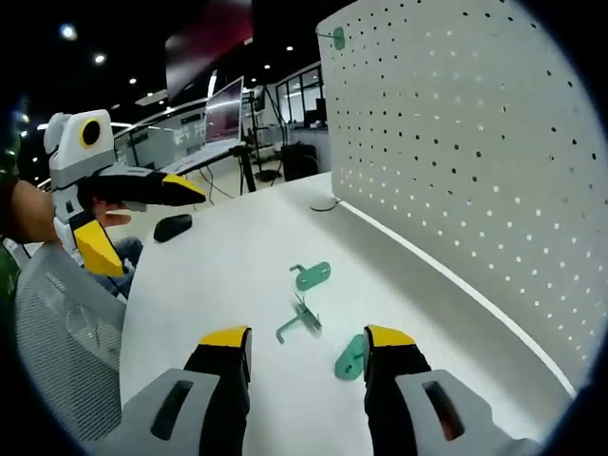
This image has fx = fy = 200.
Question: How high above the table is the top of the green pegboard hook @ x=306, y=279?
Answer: Its top is 2.2 cm up.

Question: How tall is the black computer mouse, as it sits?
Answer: I'd say 3.2 cm.

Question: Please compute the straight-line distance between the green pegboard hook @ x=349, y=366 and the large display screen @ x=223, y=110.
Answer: approx 81.1 cm

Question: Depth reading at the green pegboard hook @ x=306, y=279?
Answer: Looks like 21.7 cm.

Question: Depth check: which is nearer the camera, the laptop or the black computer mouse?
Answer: The nearer one is the black computer mouse.

